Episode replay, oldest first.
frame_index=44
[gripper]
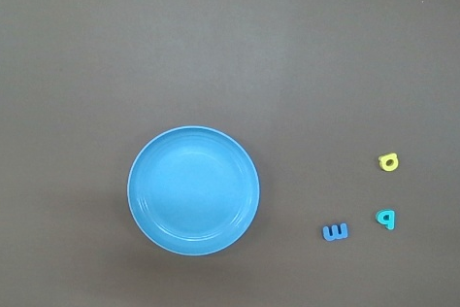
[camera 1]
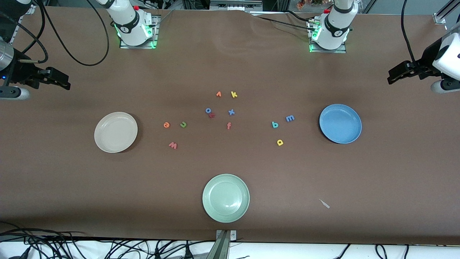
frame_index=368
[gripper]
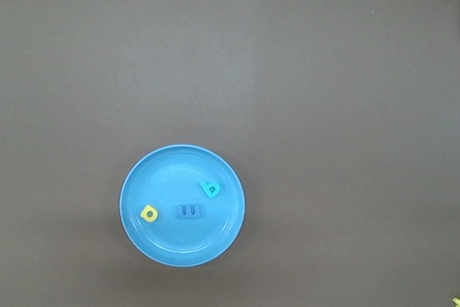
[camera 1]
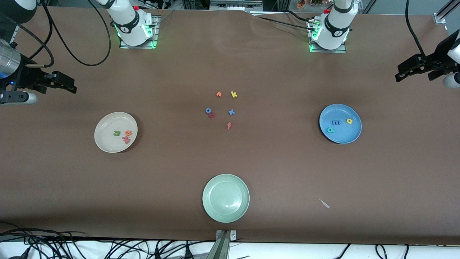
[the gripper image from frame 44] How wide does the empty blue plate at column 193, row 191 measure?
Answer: 19.8 cm
